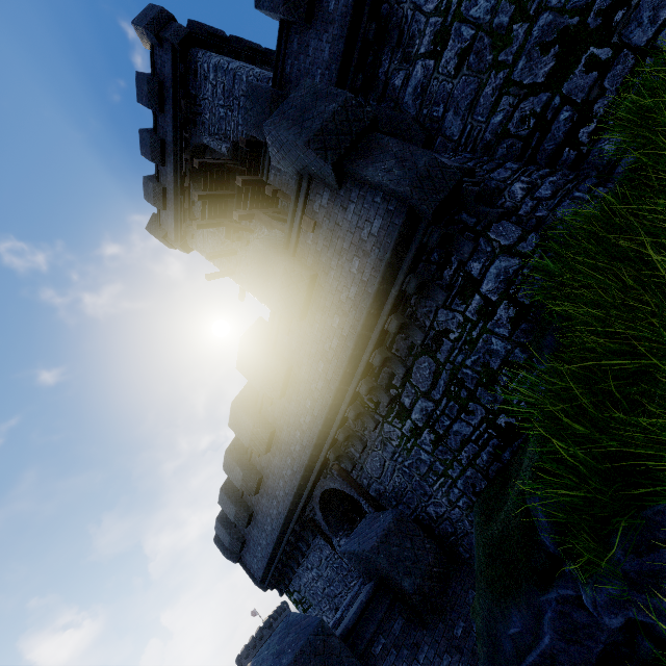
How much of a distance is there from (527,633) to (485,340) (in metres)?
4.16

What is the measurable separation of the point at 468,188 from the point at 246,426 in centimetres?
961

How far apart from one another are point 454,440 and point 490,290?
350 centimetres

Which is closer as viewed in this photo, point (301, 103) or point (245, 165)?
point (301, 103)

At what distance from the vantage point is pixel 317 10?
8.59 meters

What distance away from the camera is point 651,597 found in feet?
8.07

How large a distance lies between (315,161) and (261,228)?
10.3 metres

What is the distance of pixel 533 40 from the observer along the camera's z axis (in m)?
6.59

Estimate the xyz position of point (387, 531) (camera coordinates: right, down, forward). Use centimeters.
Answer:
(130, 472, 793)

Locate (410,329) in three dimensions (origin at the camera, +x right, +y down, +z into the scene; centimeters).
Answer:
(165, -8, 710)

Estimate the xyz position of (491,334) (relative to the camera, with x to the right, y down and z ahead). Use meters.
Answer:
(2.94, 0.03, 6.17)

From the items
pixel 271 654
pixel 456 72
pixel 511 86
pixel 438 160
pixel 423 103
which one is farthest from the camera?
pixel 423 103

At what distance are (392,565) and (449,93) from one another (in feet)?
35.6

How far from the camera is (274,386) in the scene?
32.2ft

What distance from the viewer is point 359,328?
7426mm

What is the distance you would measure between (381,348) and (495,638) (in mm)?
5119

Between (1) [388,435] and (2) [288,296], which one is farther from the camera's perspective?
(1) [388,435]

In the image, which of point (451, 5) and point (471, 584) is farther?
point (471, 584)

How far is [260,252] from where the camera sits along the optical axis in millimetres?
8016

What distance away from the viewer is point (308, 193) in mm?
7176

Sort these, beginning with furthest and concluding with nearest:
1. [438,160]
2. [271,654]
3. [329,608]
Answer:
1. [329,608]
2. [271,654]
3. [438,160]

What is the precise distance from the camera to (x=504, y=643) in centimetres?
417

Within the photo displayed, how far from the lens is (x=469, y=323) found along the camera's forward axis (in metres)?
6.36
